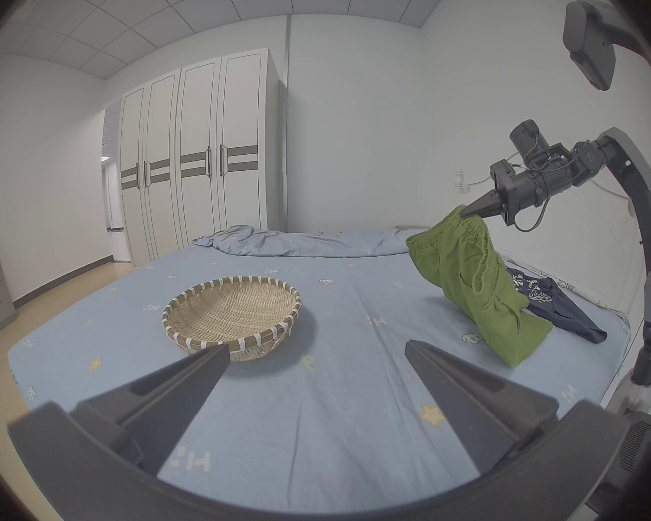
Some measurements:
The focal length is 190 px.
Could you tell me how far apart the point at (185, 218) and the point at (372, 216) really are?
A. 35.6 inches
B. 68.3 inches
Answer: B
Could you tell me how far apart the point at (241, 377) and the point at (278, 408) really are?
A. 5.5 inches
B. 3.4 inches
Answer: B
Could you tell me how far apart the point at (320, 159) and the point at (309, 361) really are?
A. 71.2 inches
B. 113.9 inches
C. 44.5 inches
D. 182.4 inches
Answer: A
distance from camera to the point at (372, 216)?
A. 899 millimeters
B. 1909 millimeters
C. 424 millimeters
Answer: B
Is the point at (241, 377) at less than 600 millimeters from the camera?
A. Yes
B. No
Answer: A
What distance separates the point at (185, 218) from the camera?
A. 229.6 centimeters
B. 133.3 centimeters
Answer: B
